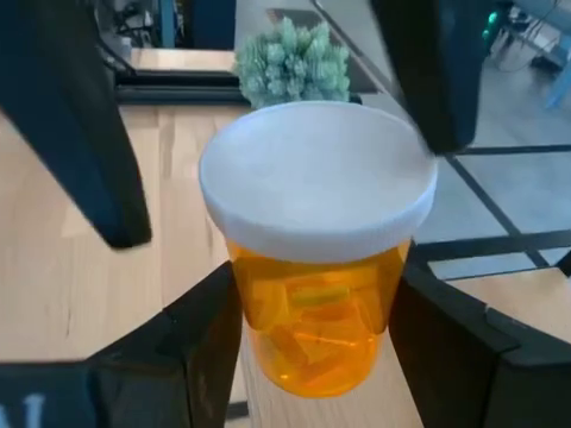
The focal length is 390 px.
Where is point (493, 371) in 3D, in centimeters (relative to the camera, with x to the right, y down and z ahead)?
(3.4, 2.6, 6.2)

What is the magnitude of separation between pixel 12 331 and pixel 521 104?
324.7 centimetres

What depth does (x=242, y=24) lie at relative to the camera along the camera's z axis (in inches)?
110.87

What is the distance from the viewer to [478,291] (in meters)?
0.209

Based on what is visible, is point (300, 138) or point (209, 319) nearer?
point (209, 319)

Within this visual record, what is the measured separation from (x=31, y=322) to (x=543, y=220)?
2.069 meters

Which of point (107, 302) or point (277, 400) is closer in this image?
point (277, 400)

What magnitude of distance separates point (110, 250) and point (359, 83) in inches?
98.19

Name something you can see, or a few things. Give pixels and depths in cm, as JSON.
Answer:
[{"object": "orange medicine bottle", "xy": [318, 312], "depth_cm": 8.6}]

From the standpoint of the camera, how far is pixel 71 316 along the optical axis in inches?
12.45

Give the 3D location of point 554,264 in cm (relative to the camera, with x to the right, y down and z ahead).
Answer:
(16.1, 3.0, 22.7)

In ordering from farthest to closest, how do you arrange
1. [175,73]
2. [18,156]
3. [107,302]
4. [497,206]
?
[497,206]
[175,73]
[18,156]
[107,302]

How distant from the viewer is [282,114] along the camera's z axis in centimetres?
9.9

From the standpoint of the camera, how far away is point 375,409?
29.7cm

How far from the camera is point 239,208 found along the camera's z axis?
0.243 feet

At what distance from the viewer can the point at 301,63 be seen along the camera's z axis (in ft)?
1.488

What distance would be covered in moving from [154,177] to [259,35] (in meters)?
0.223

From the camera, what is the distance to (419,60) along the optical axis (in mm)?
71
